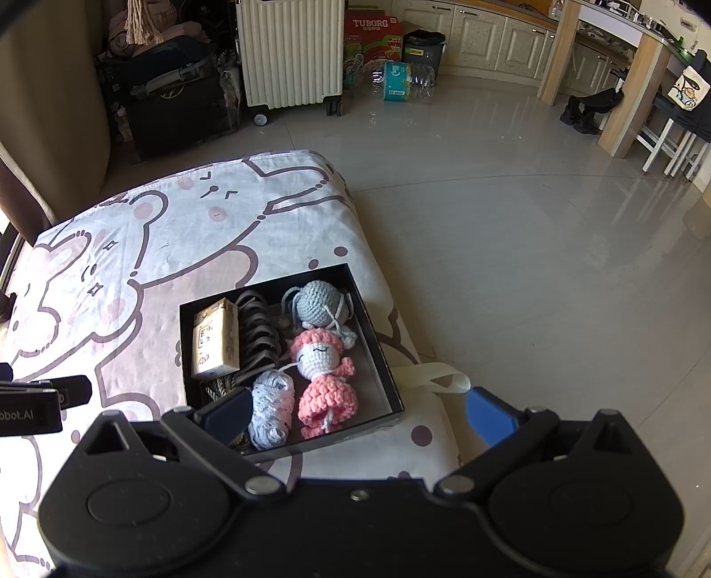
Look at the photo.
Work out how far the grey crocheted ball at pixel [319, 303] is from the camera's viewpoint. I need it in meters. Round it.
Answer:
0.35 m
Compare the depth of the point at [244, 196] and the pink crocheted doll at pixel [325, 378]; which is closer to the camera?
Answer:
The pink crocheted doll at pixel [325, 378]
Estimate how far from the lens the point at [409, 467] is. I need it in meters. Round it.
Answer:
0.32 m
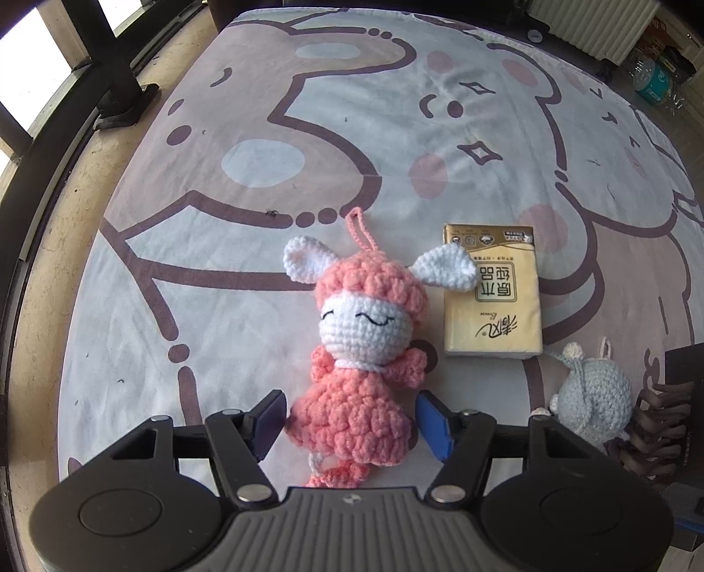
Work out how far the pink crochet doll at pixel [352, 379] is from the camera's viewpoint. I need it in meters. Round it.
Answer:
0.15 m
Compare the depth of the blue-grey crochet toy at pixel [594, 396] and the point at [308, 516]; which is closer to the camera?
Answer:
The point at [308, 516]
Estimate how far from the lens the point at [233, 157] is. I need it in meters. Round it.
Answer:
0.22 m
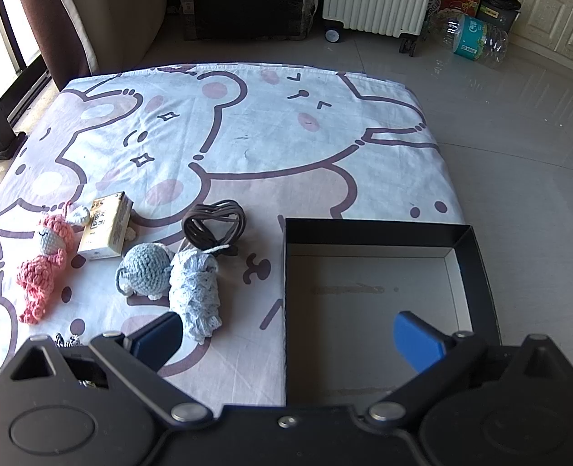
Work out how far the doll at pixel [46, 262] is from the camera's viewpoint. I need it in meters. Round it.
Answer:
0.32 m
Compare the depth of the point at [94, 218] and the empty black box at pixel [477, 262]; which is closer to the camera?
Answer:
The empty black box at pixel [477, 262]
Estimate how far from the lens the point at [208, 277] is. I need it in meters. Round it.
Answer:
0.31 m
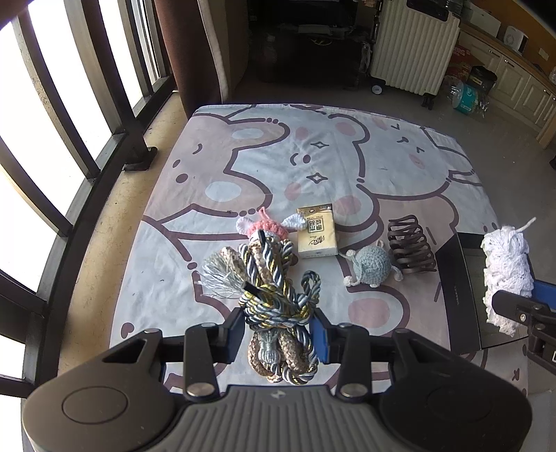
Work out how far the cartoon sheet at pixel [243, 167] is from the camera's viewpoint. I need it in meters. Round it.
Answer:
0.46 m
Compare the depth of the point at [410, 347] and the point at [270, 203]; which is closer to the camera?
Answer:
The point at [410, 347]
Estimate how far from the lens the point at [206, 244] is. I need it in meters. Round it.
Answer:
0.39 m
